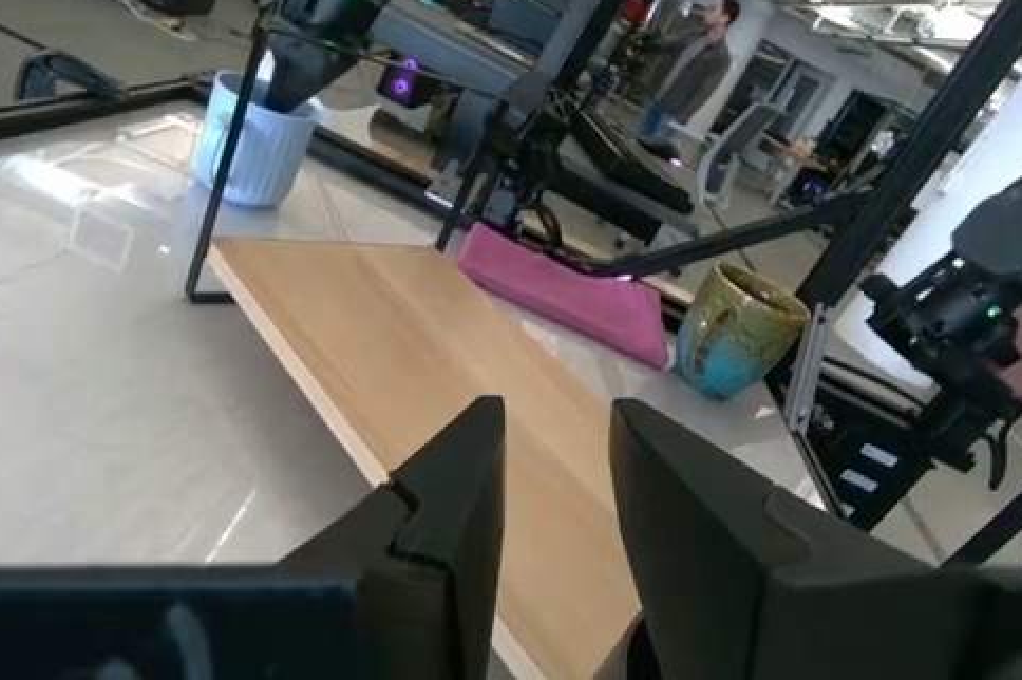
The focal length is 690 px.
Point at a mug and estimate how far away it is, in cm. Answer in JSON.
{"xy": [748, 317], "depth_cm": 64.4}
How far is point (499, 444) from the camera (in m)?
0.089
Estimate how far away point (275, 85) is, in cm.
55.7
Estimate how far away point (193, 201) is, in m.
0.559
